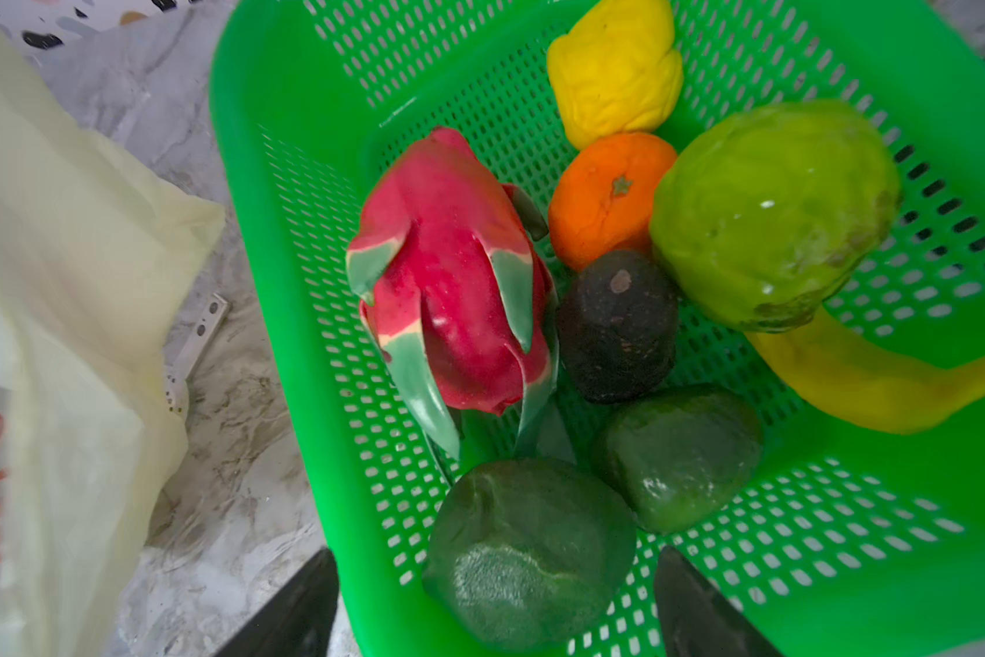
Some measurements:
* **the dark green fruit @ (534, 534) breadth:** 7.0 centimeters
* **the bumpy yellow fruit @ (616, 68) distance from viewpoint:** 18.6 centimeters
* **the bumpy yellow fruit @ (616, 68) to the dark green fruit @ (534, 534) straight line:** 19.7 centimeters
